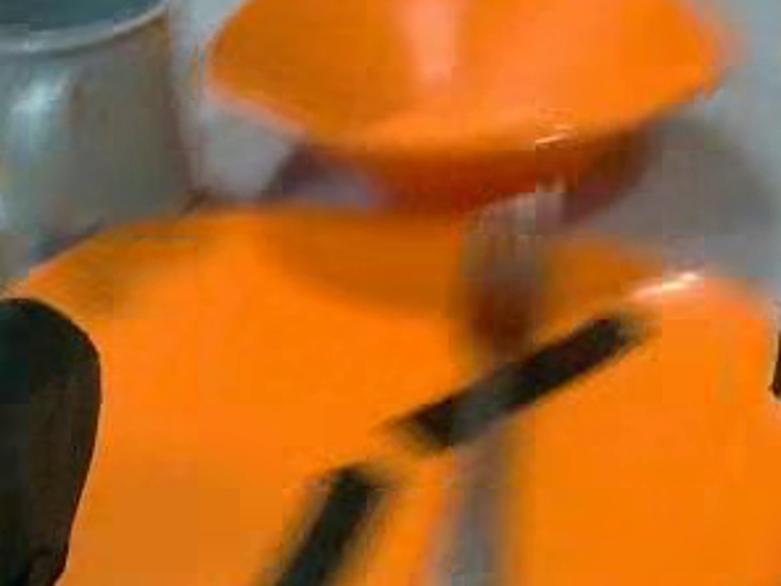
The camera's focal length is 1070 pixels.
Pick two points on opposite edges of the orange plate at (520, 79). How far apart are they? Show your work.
Actual span ~ 16.2 cm
Edges: (217, 84), (719, 76)
Apparent span = sqrt((719 - 217)**2 + (84 - 76)**2) = 502 px
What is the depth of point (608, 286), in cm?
31.2
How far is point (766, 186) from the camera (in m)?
0.378
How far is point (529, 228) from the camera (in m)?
0.339
